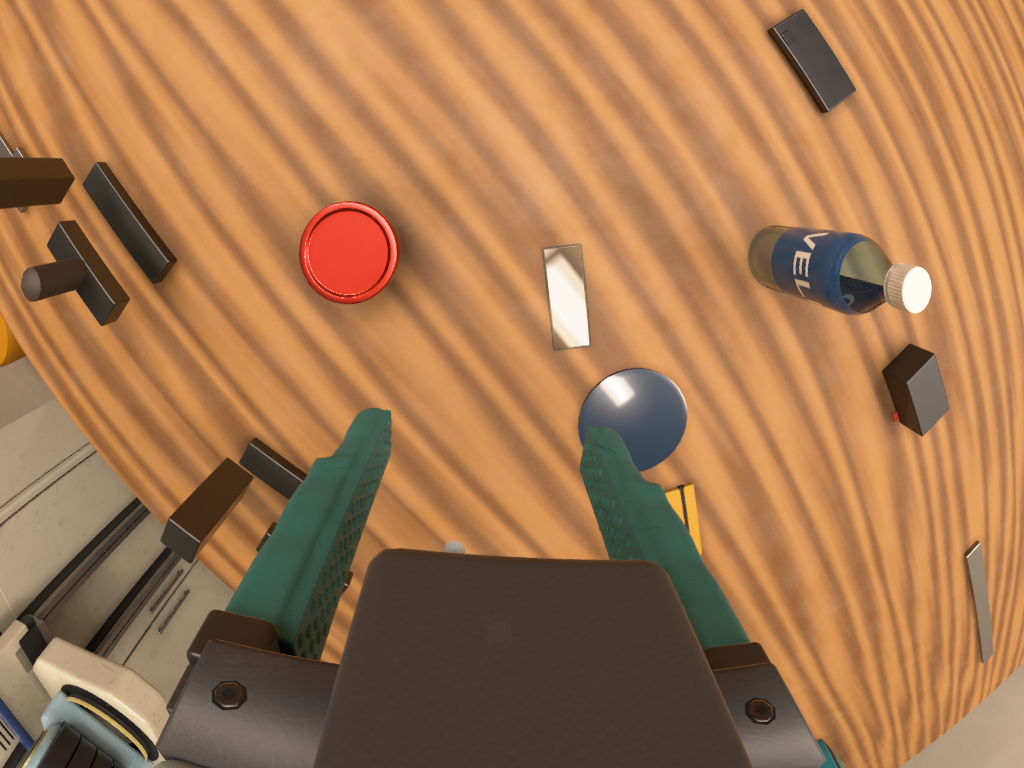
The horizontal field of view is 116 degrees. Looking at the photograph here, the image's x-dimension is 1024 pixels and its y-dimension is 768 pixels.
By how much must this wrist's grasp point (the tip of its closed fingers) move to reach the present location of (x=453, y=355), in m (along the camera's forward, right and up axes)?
(0.245, -0.040, 0.043)

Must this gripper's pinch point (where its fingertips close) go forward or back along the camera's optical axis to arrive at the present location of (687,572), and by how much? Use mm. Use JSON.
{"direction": "back", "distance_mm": 72}

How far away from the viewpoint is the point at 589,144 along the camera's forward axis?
0.36 metres

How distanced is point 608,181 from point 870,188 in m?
0.27

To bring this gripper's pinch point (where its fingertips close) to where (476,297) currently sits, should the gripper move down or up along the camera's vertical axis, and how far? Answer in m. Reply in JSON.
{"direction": "up", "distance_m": 0.088}

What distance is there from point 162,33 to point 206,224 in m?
0.20

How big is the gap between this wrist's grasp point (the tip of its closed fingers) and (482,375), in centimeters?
25.4

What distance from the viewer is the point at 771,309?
0.41m

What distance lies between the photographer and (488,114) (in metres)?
0.35

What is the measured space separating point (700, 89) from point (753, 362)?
244 mm

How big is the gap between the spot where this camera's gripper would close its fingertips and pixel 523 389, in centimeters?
25.8

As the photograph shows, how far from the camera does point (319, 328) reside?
40.2 cm

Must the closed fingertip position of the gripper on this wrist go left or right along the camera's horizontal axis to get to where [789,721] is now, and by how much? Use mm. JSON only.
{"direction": "right", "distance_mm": 45}

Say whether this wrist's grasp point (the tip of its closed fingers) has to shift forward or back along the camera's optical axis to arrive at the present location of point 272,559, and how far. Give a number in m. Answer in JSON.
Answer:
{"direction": "back", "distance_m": 0.083}

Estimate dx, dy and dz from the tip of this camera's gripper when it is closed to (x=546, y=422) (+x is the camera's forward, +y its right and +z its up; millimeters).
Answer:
(267, 38, -14)

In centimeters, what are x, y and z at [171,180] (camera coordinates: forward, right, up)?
(35.2, -30.3, 18.1)

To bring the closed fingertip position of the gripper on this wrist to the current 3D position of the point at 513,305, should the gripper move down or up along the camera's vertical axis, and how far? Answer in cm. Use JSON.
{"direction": "up", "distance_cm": 8.2}

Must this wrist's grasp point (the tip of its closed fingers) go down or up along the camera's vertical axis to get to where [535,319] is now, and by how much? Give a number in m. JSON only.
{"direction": "up", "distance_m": 0.071}

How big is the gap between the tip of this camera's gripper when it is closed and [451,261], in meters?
0.25

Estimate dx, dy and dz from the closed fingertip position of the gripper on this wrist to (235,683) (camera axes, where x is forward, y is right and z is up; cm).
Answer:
(-12.0, -2.6, -1.8)
